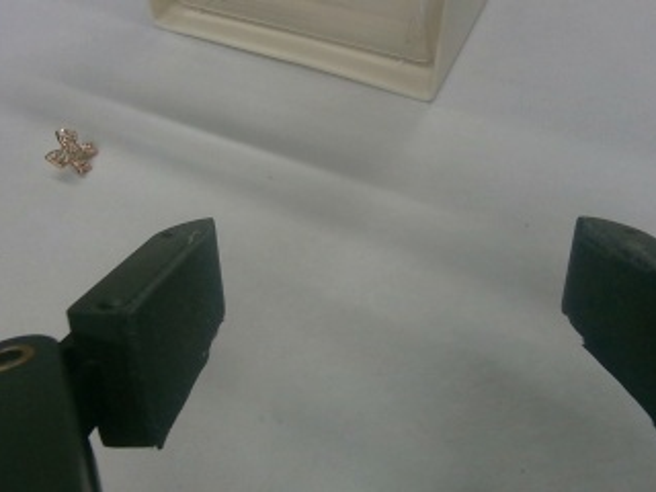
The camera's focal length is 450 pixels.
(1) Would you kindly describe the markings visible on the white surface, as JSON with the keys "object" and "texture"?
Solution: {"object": "white surface", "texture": "soft creases or folds"}
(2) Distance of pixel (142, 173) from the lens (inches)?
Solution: 6.7 inches
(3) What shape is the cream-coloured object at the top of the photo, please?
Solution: Boxy, with straight edges
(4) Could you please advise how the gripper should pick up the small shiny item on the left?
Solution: Pinch it gently and precisely
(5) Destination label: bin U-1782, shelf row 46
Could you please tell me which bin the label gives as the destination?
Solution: The label gives bin U-1782 as the destination.
